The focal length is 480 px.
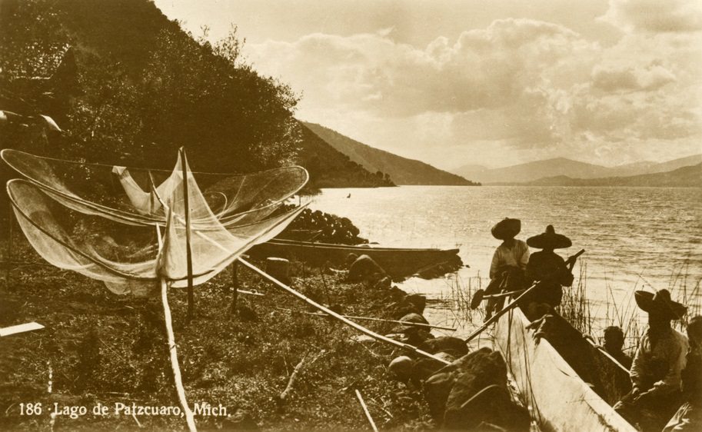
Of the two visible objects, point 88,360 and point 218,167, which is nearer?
point 88,360

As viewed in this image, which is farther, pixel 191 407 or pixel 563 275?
pixel 563 275

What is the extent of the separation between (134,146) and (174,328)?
1821cm

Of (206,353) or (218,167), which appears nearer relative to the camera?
(206,353)

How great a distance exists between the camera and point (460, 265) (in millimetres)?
23406

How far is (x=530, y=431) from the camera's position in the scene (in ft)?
18.6

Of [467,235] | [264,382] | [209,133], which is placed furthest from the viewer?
[467,235]

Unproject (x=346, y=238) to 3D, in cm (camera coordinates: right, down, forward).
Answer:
(-26, 127, 2688)

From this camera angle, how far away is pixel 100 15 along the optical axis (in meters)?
60.7

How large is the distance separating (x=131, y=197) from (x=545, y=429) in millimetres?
7645

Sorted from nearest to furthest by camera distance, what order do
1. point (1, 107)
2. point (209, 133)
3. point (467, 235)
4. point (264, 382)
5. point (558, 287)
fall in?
point (264, 382) → point (558, 287) → point (1, 107) → point (209, 133) → point (467, 235)

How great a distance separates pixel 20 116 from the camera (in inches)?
370

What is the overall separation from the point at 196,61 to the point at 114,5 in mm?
45825

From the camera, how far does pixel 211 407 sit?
5.84 metres

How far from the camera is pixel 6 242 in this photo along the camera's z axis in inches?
445

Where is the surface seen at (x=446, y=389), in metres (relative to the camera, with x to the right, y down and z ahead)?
(1.25, 2.28, 6.32)

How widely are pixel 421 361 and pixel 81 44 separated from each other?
5464cm

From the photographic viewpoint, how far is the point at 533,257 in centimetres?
791

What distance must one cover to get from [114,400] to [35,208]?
2420 mm

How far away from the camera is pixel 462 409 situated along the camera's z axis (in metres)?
5.66

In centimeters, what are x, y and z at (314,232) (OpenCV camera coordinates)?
(-161, 74, 2150)

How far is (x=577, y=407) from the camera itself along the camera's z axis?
4637 mm

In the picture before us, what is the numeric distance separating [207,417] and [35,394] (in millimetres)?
1883
